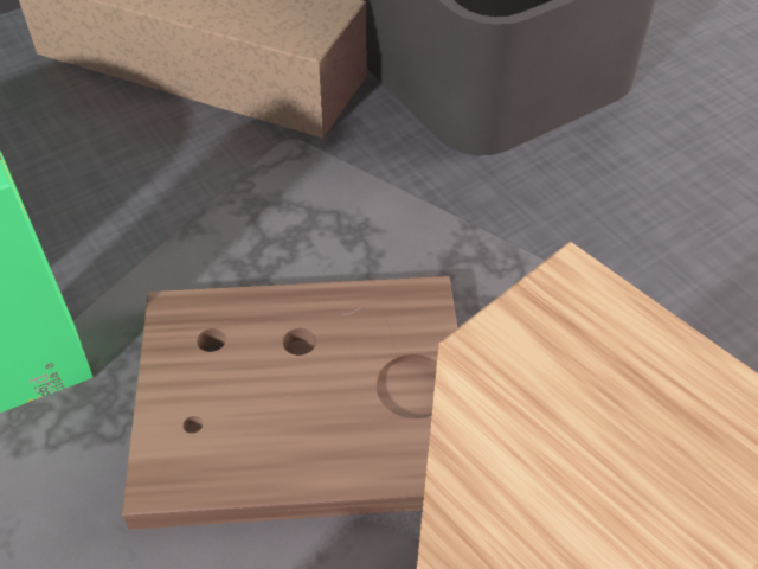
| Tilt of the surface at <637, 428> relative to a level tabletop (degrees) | 0 |
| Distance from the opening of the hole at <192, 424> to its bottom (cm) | 0.5 |
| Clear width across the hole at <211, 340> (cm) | 1.2 |
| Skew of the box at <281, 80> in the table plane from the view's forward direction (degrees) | 67 |
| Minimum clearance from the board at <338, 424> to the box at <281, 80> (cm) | 10.8 |
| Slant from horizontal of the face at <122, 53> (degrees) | 90 |
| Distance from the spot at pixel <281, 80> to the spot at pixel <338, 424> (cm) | 19.2 |
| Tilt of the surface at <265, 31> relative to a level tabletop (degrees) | 0 |
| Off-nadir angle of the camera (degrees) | 40 |
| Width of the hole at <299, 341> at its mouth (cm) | 1.4 |
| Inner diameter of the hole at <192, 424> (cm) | 0.8 |
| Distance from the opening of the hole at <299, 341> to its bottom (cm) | 0.9 |
